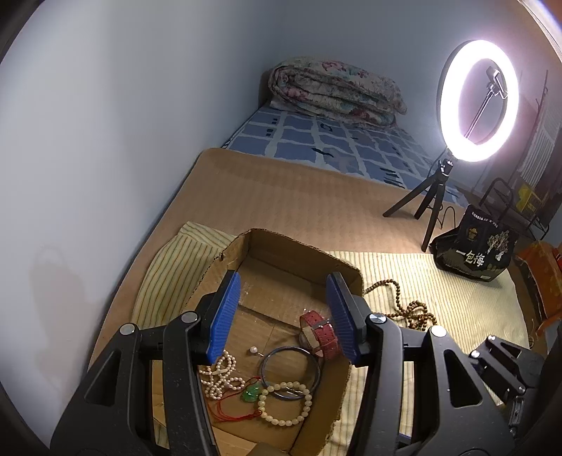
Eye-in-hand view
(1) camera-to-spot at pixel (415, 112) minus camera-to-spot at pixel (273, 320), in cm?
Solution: Roughly 96.8 cm.
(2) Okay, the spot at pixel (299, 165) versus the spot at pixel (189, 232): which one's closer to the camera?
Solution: The spot at pixel (189, 232).
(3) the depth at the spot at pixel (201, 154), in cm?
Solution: Roughly 48.9 cm.
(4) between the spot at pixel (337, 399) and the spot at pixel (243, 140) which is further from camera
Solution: The spot at pixel (243, 140).
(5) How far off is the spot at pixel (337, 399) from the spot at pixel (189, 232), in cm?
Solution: Roughly 31.1 cm.
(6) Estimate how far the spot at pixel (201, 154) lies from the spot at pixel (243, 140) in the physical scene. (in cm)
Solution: Roughly 21.5 cm.
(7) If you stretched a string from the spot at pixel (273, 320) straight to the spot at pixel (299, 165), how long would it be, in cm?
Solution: Roughly 40.4 cm.
